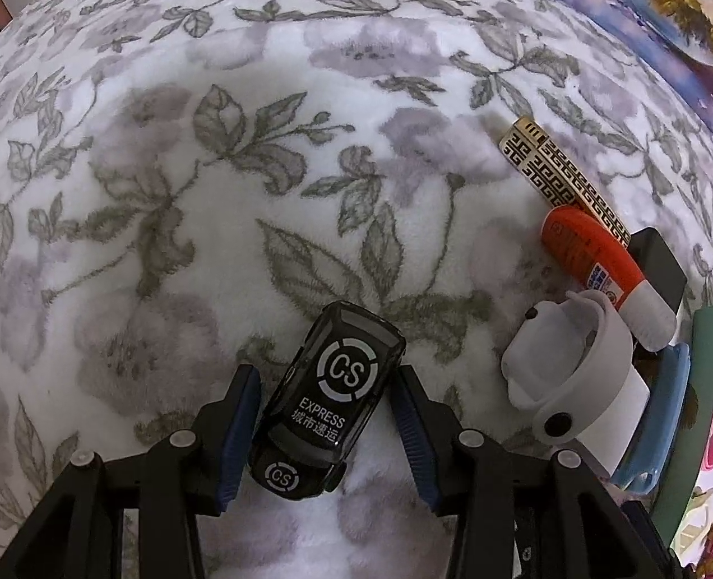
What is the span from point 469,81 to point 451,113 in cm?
3.3

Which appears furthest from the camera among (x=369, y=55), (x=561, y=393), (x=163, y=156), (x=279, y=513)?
(x=369, y=55)

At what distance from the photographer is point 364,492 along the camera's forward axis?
116 mm

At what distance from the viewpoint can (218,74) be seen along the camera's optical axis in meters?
0.15

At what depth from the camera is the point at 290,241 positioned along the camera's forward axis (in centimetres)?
13.4

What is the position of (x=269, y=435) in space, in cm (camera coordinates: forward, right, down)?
(10.0, -2.7, 4.6)

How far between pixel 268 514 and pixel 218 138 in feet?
0.55

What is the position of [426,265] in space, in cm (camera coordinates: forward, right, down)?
(13.7, 2.8, -1.0)

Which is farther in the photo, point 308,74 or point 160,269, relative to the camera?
point 308,74

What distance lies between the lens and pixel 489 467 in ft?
0.21

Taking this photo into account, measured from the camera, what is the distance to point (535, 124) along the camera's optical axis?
0.449ft

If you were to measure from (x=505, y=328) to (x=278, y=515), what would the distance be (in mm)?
119

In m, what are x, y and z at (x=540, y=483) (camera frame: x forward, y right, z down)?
(0.063, 0.044, 0.045)

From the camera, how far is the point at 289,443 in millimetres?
98

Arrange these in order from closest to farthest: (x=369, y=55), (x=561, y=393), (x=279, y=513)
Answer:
(x=561, y=393), (x=279, y=513), (x=369, y=55)

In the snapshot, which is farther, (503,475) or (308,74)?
(308,74)

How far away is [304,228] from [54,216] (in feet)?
0.45

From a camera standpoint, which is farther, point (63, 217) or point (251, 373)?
point (63, 217)

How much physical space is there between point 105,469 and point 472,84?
0.23m

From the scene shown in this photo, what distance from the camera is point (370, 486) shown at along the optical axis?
0.12 meters

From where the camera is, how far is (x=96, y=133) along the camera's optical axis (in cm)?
13.8

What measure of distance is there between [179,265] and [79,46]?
0.795 ft

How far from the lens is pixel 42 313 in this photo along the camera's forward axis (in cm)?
11.5
